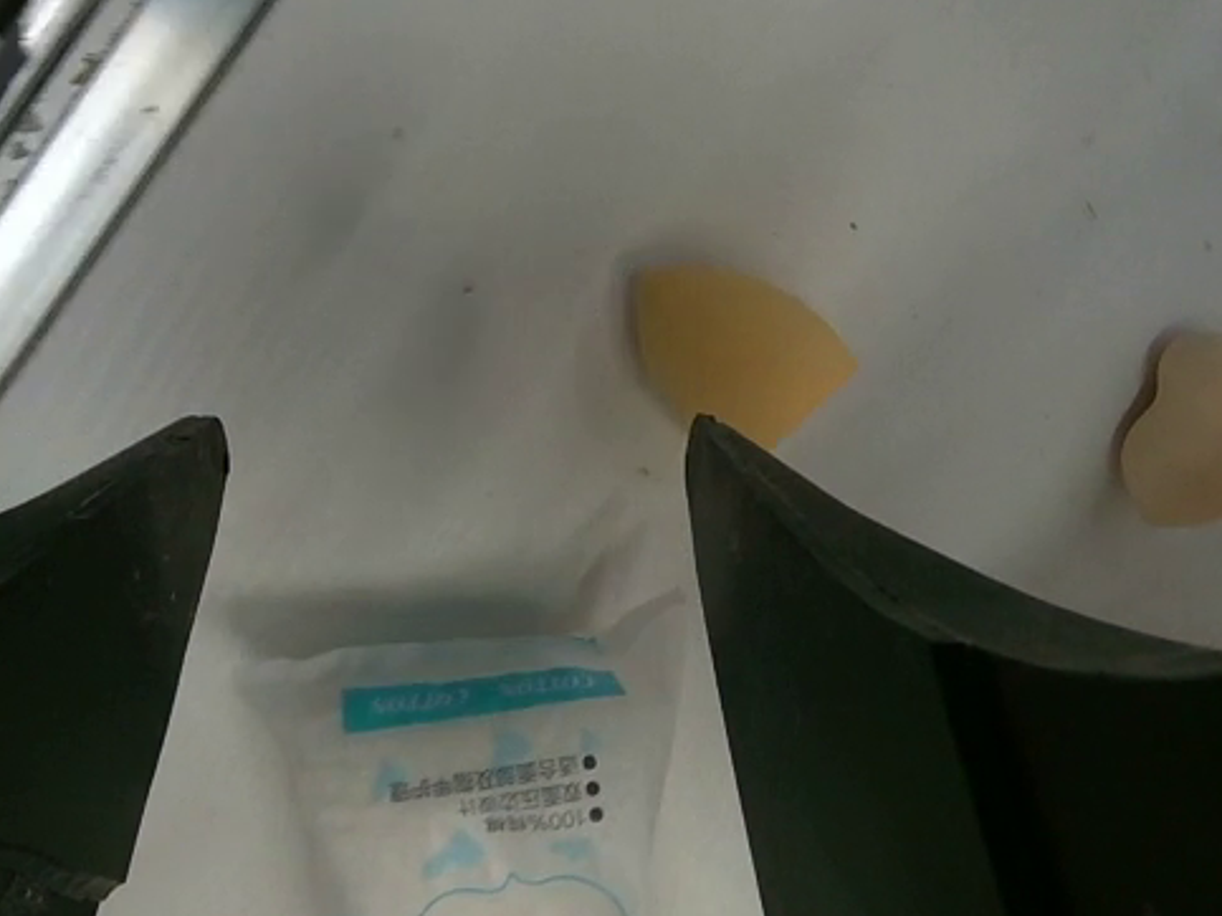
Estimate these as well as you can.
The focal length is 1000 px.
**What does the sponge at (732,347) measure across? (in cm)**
~4.7 centimetres.

